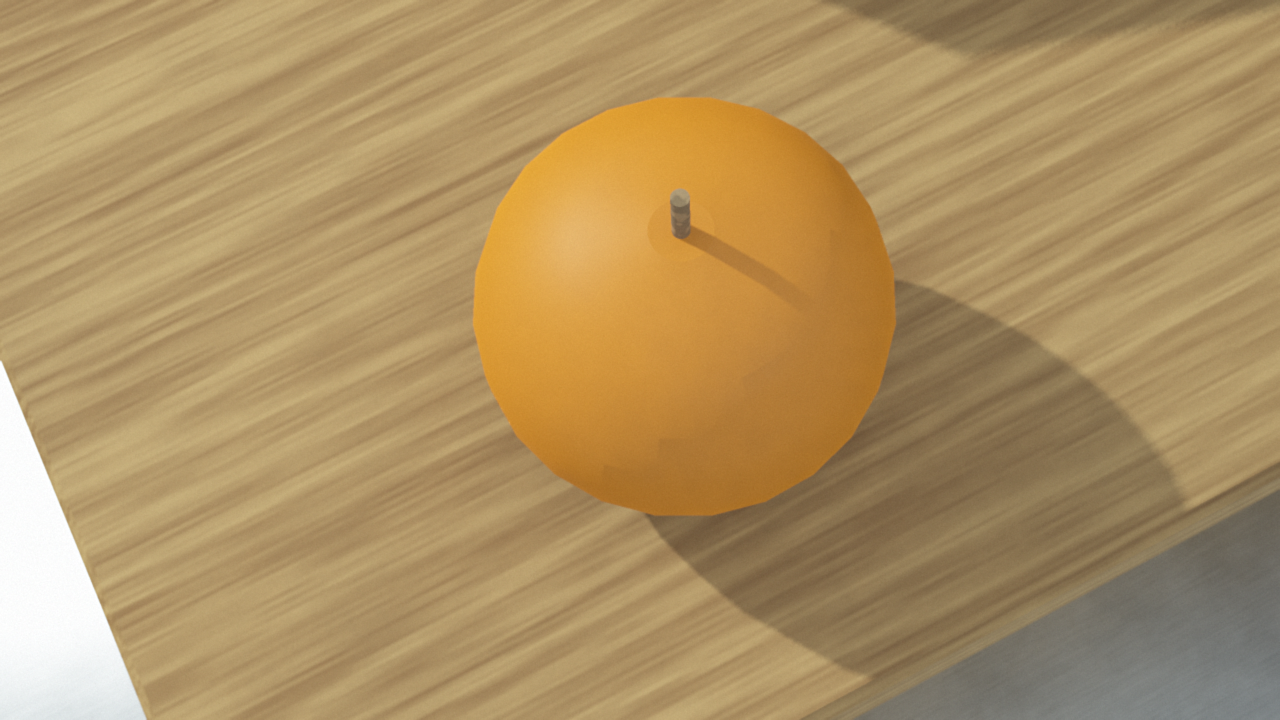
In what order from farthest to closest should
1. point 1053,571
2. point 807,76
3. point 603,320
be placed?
point 807,76, point 1053,571, point 603,320

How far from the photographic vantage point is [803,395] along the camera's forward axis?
0.22m

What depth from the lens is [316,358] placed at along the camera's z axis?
0.27 meters

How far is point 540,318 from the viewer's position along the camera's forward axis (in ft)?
0.72

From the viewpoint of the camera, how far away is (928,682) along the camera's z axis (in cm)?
96.6

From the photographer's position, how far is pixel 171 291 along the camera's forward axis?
27.6 centimetres

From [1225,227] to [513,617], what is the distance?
0.13 m

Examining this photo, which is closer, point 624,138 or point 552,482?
point 624,138

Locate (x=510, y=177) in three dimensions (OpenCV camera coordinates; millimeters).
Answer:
(-22, -31, 280)

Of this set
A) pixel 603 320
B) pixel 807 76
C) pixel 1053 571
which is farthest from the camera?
pixel 807 76

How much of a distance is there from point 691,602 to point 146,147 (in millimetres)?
123

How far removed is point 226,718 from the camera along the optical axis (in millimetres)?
252

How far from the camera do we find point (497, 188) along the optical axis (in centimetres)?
28.0

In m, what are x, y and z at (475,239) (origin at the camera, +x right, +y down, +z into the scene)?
(-0.028, -0.020, 0.277)

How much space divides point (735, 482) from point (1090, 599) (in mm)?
805

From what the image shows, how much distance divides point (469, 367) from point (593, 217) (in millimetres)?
60

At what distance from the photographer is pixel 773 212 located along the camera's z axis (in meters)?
0.22

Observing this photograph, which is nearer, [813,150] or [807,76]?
[813,150]

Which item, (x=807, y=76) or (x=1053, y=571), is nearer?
(x=1053, y=571)

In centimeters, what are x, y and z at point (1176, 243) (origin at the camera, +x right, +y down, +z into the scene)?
(8.9, -1.9, 27.2)

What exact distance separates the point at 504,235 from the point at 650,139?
0.02 meters

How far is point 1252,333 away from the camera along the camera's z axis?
10.49 inches
